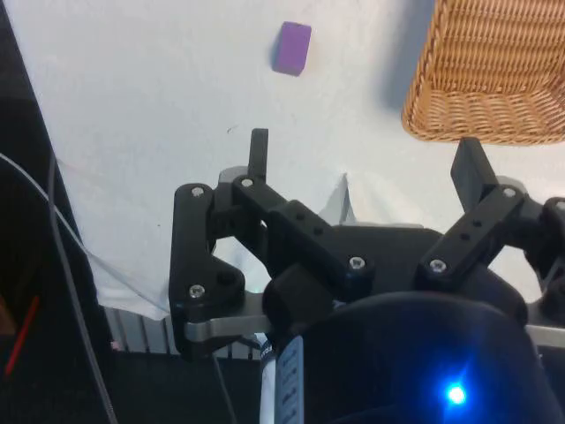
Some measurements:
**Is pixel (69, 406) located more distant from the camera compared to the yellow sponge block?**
No yellow sponge block visible.

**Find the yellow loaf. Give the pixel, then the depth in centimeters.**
Not in this picture.

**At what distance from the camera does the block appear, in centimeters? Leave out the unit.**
54.0

